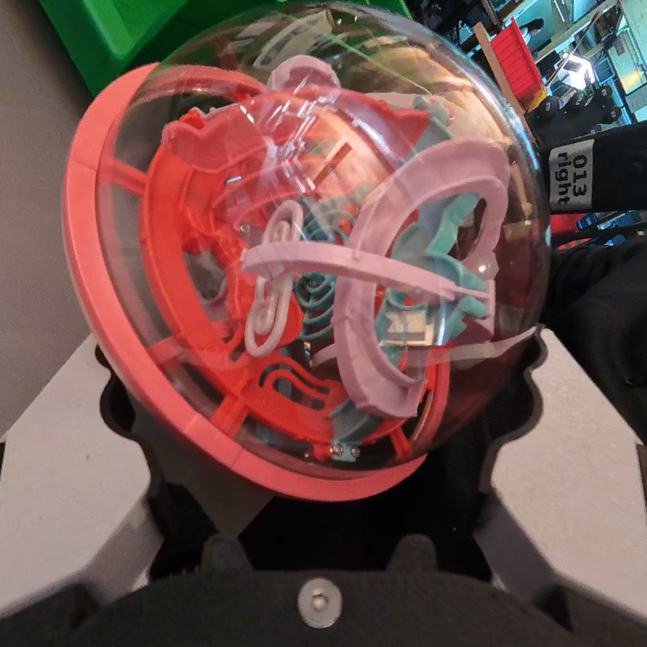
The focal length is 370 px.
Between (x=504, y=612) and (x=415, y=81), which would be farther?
(x=415, y=81)

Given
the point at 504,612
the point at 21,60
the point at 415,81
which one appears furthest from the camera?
the point at 21,60

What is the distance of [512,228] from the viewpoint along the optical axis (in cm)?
10.6

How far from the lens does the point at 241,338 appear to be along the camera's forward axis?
0.089 metres

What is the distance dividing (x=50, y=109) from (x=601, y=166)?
293mm

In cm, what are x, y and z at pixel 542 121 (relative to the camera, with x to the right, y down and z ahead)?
(98.8, -90.2, 173.9)

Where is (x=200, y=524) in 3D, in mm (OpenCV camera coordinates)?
(-53, 87, 152)

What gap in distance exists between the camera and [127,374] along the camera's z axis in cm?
8.2

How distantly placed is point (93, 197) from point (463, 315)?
94mm

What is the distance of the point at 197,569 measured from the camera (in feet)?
0.470

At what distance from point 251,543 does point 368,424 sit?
0.116 meters

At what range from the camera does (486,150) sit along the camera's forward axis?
0.103m

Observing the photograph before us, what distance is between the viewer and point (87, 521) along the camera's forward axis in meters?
0.060

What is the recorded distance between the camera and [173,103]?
0.099 meters

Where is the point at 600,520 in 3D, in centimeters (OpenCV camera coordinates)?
(4.7, 3.4, 6.1)

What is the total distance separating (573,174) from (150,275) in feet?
0.851

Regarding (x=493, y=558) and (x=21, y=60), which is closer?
(x=493, y=558)

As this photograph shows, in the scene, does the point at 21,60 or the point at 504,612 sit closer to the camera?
the point at 504,612

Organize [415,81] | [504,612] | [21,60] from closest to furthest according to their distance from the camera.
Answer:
[504,612]
[415,81]
[21,60]

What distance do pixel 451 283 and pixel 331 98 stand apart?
5.7 centimetres

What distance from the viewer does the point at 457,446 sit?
8.99 inches

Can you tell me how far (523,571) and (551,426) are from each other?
33mm

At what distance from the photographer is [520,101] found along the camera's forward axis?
70.90 inches
